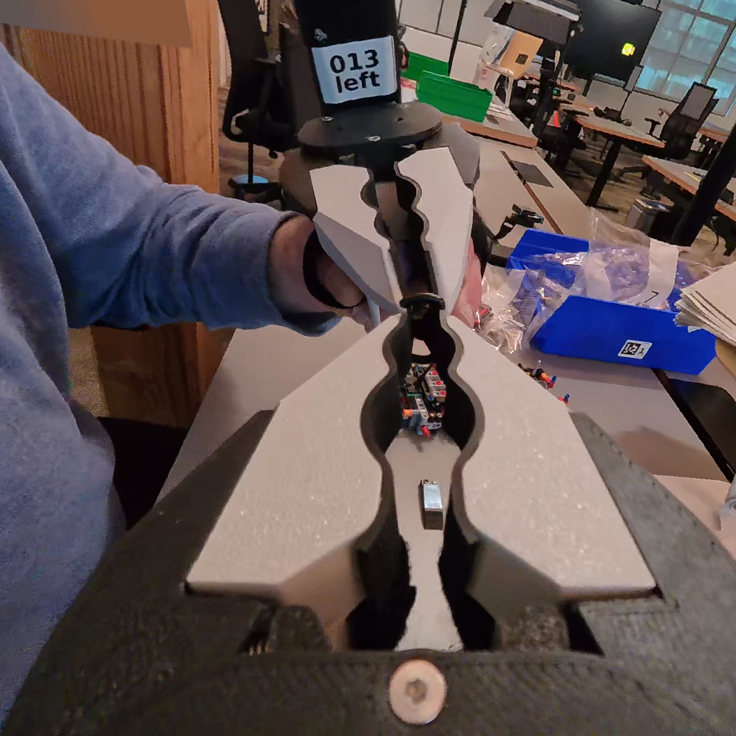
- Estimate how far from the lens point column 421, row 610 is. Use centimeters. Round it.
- Depth: 35cm.
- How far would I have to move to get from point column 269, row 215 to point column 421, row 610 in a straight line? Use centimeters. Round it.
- Close to 32cm.
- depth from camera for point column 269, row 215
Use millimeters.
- 382mm from the camera.
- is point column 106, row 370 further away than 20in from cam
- Yes
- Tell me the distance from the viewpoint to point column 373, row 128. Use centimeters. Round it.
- The depth is 23cm.
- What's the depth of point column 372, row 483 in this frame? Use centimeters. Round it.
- It's about 8cm away.
